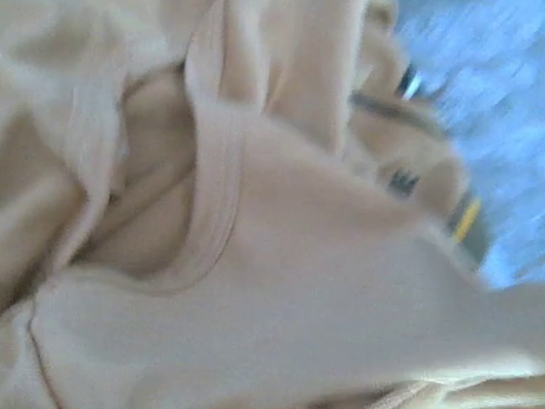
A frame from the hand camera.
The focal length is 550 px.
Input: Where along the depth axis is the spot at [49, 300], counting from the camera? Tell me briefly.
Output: 13.1 centimeters.
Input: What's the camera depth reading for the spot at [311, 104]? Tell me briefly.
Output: About 17.7 centimeters from the camera.
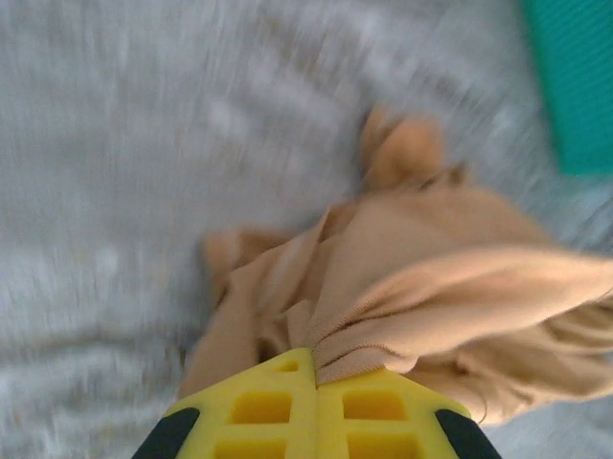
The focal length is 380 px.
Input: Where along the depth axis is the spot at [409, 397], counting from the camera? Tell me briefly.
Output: 6.7 centimeters.
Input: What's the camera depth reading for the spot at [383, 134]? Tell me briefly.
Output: About 29.9 centimeters from the camera.
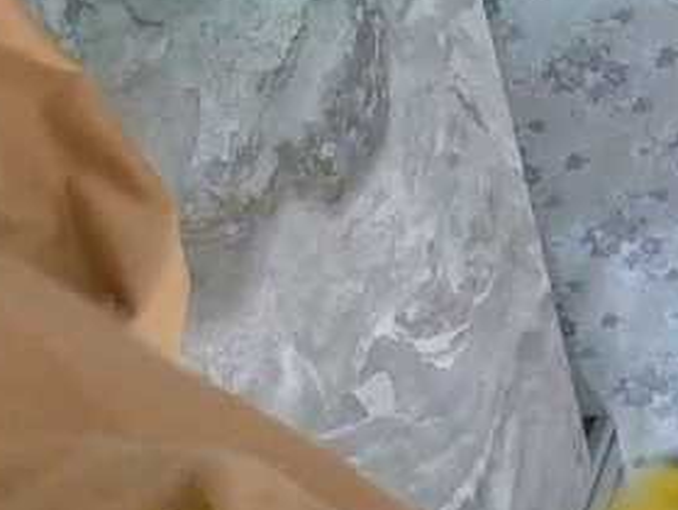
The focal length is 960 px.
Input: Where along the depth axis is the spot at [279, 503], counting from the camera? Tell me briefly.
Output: 8.6 centimeters.
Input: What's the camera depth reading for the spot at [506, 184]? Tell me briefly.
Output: About 56.0 centimeters from the camera.
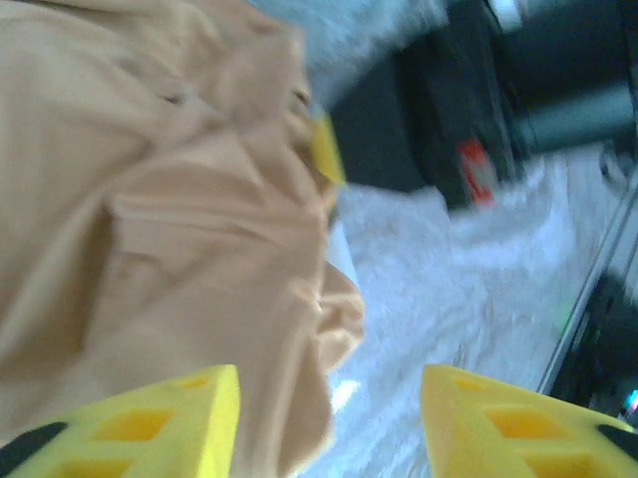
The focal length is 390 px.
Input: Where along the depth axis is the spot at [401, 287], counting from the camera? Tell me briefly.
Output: 28.6 centimeters.
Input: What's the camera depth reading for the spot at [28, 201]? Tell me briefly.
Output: About 17.7 centimeters from the camera.
